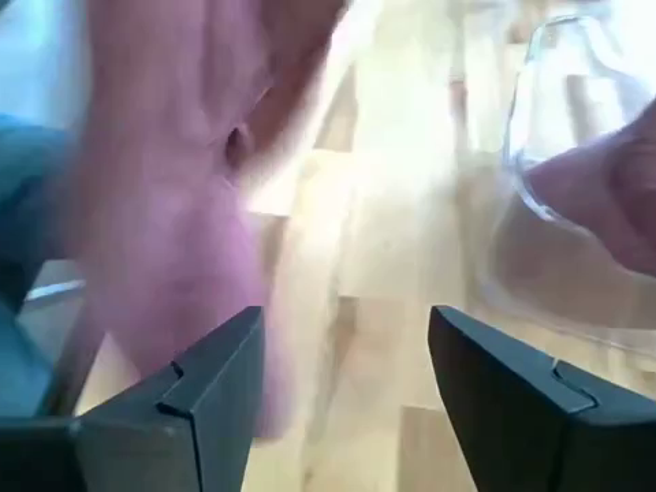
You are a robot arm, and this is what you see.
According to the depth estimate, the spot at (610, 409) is 0.061 m from the camera.
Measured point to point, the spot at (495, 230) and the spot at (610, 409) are 0.272 m apart.
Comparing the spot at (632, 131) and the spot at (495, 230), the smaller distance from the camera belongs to the spot at (632, 131).
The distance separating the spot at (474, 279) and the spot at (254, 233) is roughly 0.153 m.
